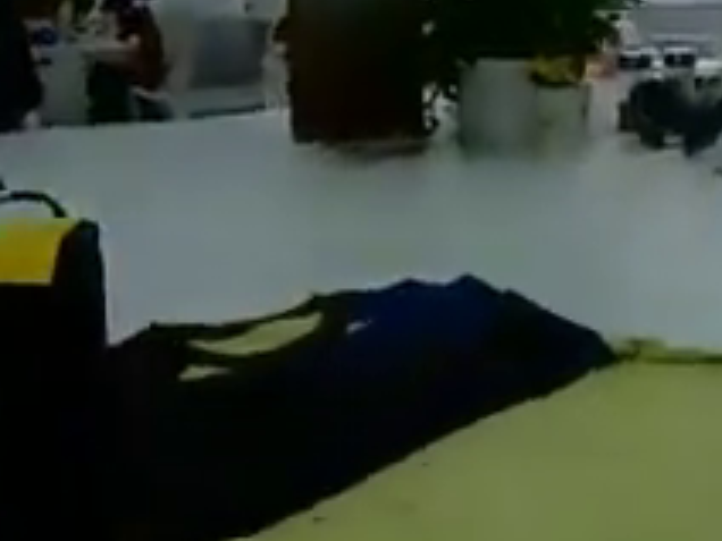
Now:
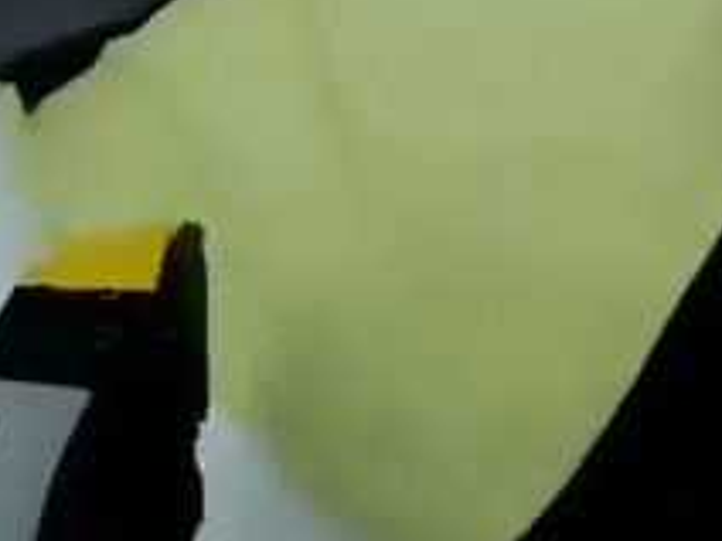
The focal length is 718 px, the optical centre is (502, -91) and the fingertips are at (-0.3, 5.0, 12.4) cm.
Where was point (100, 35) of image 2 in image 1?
[216, 526]
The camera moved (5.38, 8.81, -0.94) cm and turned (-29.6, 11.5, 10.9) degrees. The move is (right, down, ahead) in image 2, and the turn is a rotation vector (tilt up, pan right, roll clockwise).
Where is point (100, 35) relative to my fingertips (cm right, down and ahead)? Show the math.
Match in image 1: (216, 526)
Lens distortion: too large to triangulate
Depth by eye: about 26.4 cm
Right of the camera: about -16.8 cm
Down from the camera: about 5.3 cm
From the fingertips = (right, down, depth) - fingertips = (-16.8, 5.3, 26.4) - (-0.3, 5.0, 12.4) = (-16.5, 0.3, 14.0) cm
Between the fingers? no
